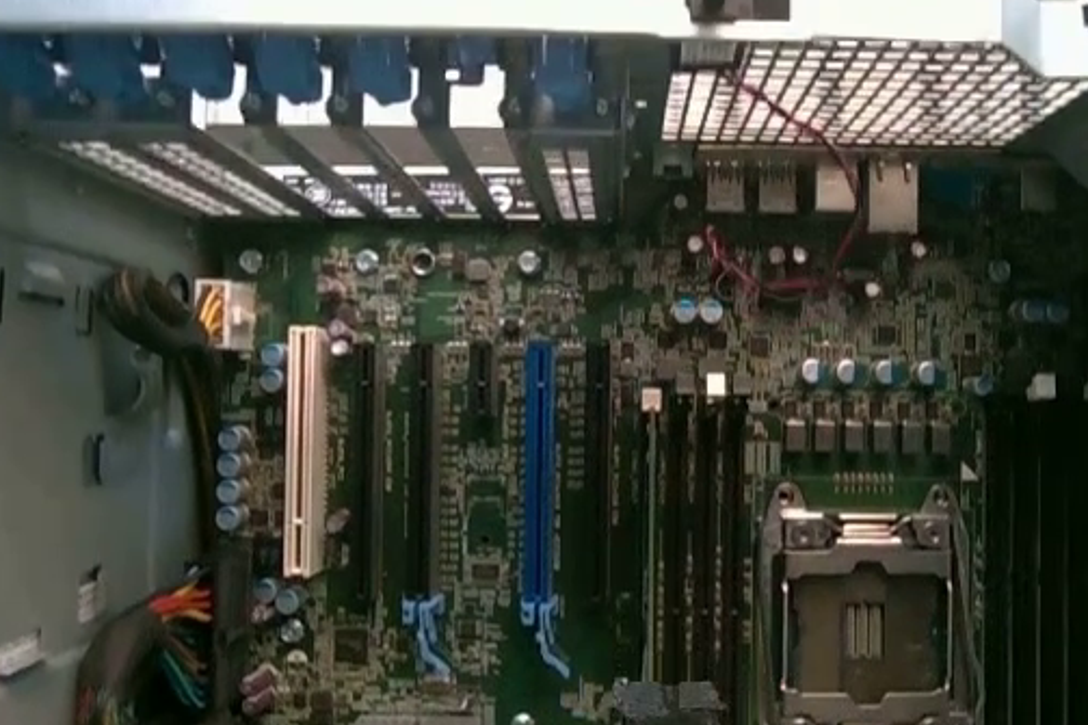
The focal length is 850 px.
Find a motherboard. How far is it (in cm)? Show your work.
Position in the image: (546, 472)
Edge pixels: (249, 540), (982, 479)
Size in pixels = sqrt((982 - 249)^2 + (540 - 479)^2) = 736 px
True size: about 26.7 cm
Depth = focal length * true size / size in pixels = 850 * 26.7 / 736 = 30.8 cm
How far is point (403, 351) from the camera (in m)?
0.31
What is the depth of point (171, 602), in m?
0.27
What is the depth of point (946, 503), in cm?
31.0
